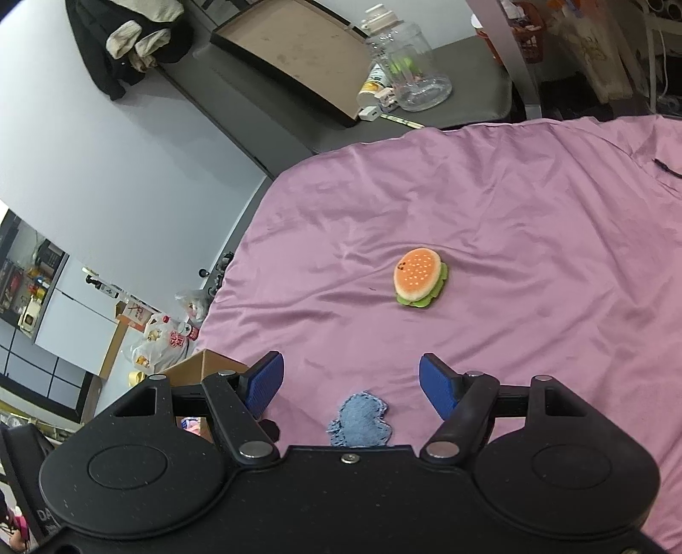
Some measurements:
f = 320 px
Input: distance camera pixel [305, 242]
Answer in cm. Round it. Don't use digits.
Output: forty-eight centimetres
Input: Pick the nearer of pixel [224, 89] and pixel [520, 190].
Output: pixel [520, 190]
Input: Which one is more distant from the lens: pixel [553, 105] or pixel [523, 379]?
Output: pixel [553, 105]
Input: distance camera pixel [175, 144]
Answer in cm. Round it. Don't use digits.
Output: one hundred twenty-six centimetres
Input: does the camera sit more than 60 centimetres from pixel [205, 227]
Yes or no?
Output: yes
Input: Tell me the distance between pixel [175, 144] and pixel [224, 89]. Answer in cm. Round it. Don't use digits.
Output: thirty-six centimetres
